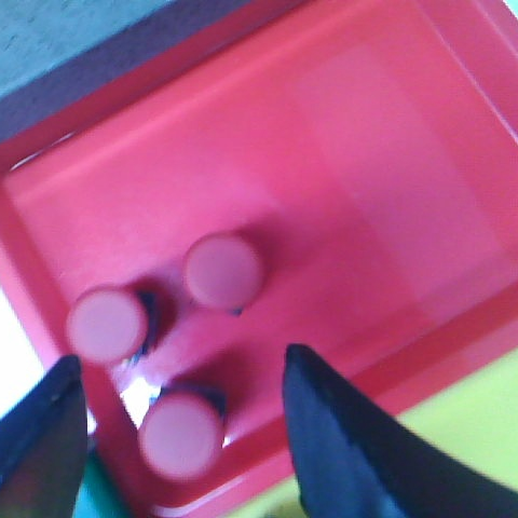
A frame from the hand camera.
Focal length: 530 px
To center on the red tray near (x=350, y=137), the arm must translate right.
Straight-line range from the fingertips to the red button near (x=182, y=431): 13.0cm.
The gripper's vertical error to the red tray near (x=350, y=137), expressed in its own frame, is 1.9cm up.
The fingertips would draw level with the red tray near (x=350, y=137) after a forward move of 23.2cm.
